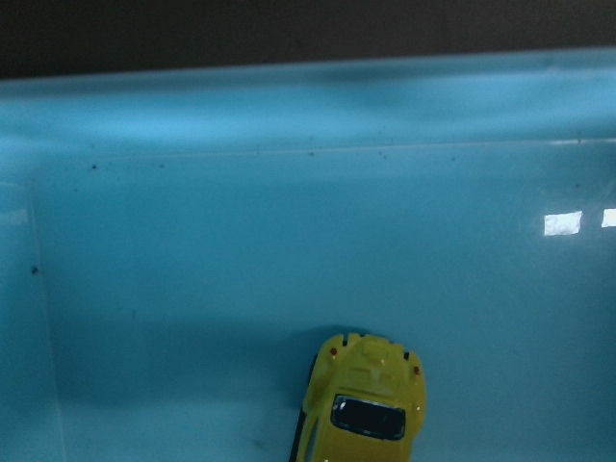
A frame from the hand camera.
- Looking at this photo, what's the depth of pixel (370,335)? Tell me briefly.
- Somewhere near 18.6 cm.
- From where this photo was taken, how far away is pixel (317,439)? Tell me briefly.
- Looks like 15.7 cm.
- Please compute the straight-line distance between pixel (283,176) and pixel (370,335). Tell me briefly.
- Somewhere around 7.5 cm.
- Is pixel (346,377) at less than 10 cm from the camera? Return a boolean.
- false
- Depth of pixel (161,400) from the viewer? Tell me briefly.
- Roughly 19.9 cm from the viewpoint.
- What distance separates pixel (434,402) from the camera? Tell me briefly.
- Approximately 19.1 cm.
